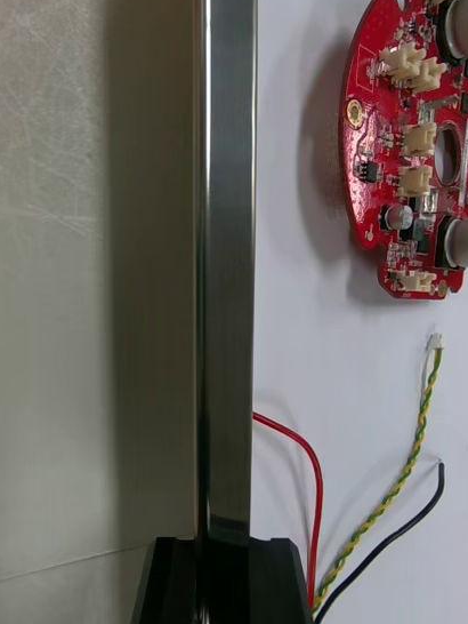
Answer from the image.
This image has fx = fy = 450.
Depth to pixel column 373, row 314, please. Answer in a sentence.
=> I'd say 16.9 cm.
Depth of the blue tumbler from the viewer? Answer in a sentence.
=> I don't see the blue tumbler anywhere in the frame.
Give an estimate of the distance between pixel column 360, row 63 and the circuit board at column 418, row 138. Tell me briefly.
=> 3.0 cm or so.
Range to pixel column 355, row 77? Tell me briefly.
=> Looks like 13.7 cm.
